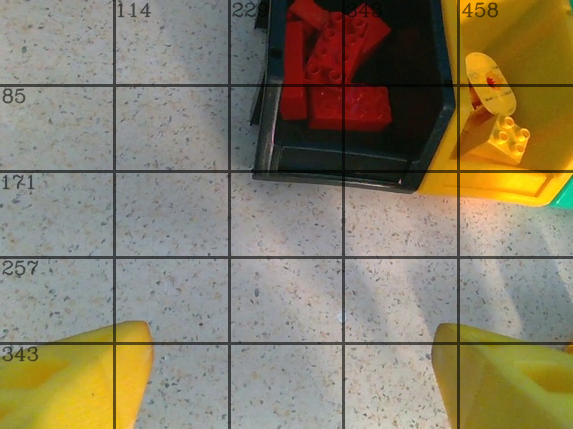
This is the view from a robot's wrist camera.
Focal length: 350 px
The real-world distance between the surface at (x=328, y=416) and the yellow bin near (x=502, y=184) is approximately 210 millimetres.
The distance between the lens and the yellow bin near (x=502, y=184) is 264 millimetres.
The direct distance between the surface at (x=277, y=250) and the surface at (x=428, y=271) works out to 122 millimetres.
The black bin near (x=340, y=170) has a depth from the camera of 237 millimetres.
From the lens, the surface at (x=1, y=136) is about 223 millimetres away.
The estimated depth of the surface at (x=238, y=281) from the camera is 237 millimetres.
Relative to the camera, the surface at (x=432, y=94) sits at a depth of 227 millimetres.
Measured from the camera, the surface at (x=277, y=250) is 249 millimetres away.
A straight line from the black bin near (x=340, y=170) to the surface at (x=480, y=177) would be 108 millimetres long.
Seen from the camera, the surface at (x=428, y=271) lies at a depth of 274 millimetres.
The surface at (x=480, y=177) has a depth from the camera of 256 millimetres.
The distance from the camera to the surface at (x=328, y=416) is 229 millimetres.
